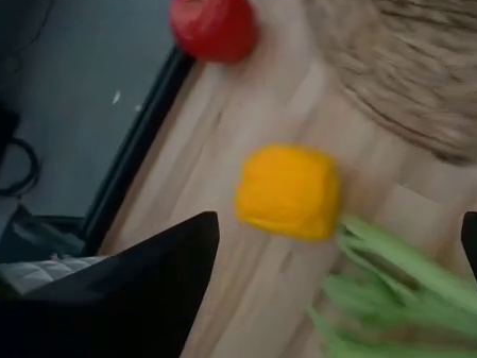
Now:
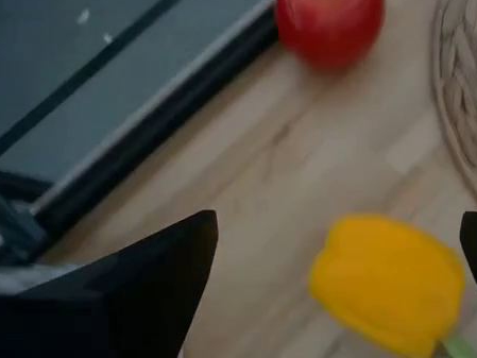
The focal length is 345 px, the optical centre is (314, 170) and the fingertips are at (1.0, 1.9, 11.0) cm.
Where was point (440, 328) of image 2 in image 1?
[317, 207]
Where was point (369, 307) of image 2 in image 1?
[268, 207]
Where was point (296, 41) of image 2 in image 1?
[198, 50]
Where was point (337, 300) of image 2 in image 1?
[249, 210]
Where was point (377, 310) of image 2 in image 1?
[273, 207]
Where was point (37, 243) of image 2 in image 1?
[80, 250]
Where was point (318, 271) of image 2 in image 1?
[240, 195]
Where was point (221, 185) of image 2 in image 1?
[188, 171]
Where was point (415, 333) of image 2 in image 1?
[302, 215]
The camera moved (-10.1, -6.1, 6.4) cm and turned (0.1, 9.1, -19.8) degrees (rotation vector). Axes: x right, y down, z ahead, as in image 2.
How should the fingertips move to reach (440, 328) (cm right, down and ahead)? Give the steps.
Same point in image 1: (317, 207)
Lens distortion: small
Corrected for the turn = (317, 207) rotated by (-0.1, -9.1, 19.8) degrees = (250, 197)
Disparity in x = 250 - 440 = -190 px
Pixels from centre = 250 - 314 = -64 px
Depth = (focal length × move right - pixels from centre × move ahead) / disparity = (345 × (-10.1) - (-64) × 6.4) / (-190) = (-3484.5 - (-409.6)) / (-190) = -3074.9 / (-190) = 16.2 cm
Right of the camera = (x - centre x) × depth / focal length = (440 - 314) × 16.2 / 345 = 5.9 cm
Down from the camera = (y - centre y) × depth / focal length = (328 - 170) × 16.2 / 345 = 7.4 cm
Offset = (right, down, depth) - fingertips = (5.9, 7.4, 16.2) - (1.0, 1.9, 11.0) = (4.9, 5.5, 5.2) cm
If I closed now, would that point be between the fingertips? no
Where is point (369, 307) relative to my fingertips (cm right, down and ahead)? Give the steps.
Same point in image 1: (268, 207)
Lens distortion: small
Corrected for the turn = (268, 207) rotated by (-0.1, -9.1, 19.8) degrees = (201, 181)
Disparity in x = 201 - 369 = -168 px
Pixels from centre = 201 - 314 = -113 px
Depth = (focal length × move right - pixels from centre × move ahead) / disparity = (345 × (-10.1) - (-113) × 6.4) / (-168) = (-3484.5 - (-723.2)) / (-168) = -2761.3 / (-168) = 16.4 cm
Right of the camera = (x - centre x) × depth / focal length = (369 - 314) × 16.4 / 345 = 2.6 cm
Down from the camera = (y - centre y) × depth / focal length = (307 - 170) × 16.4 / 345 = 6.5 cm
Offset = (right, down, depth) - fingertips = (2.6, 6.5, 16.4) - (1.0, 1.9, 11.0) = (1.6, 4.6, 5.4) cm
If I closed now, would that point be between the fingertips? no
